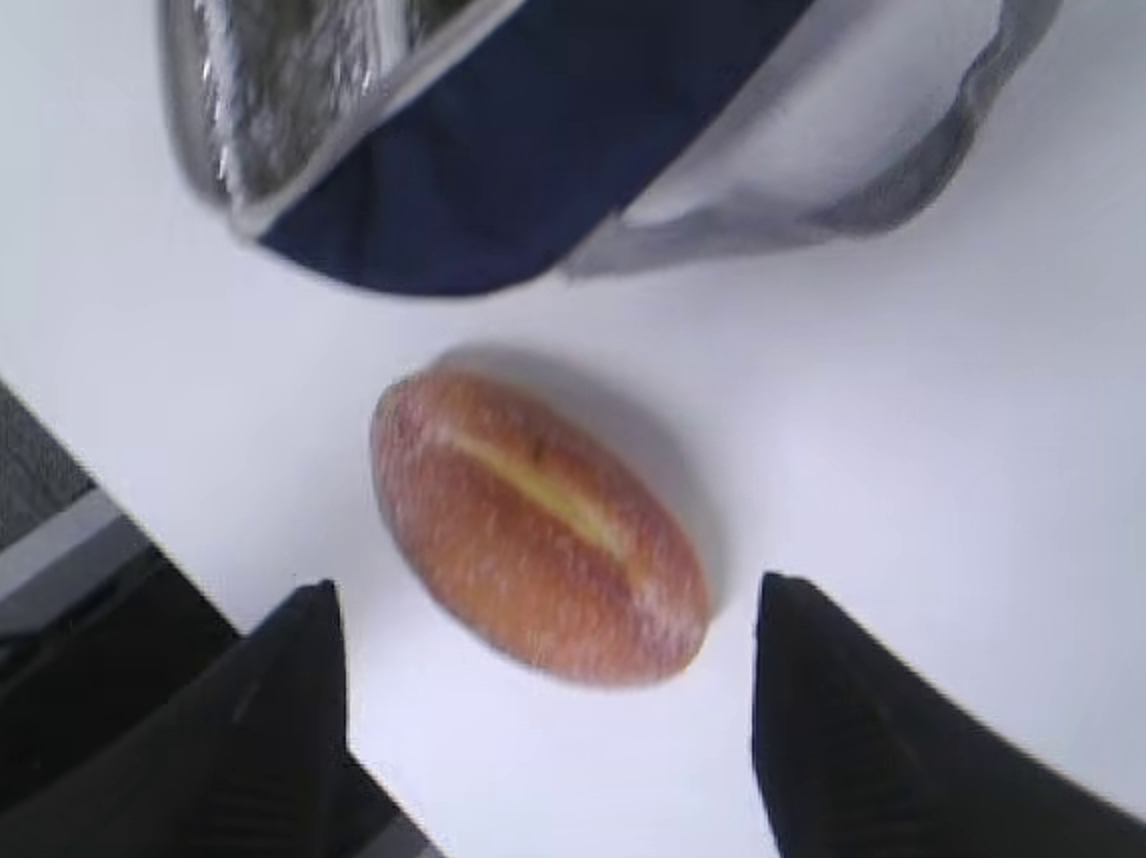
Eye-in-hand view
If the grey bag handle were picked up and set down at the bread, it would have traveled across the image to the left.
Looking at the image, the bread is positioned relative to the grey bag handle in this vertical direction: down.
